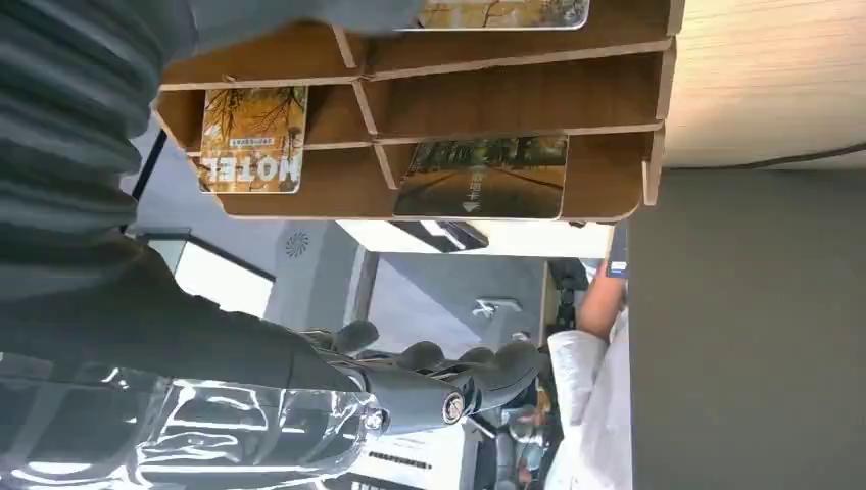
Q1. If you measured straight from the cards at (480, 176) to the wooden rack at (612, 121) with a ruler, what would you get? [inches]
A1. Approx. 1.8 inches

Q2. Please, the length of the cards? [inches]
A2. Approx. 2.1 inches

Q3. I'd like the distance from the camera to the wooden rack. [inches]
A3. Approx. 5.5 inches

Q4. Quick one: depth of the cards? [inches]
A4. Approx. 5.6 inches

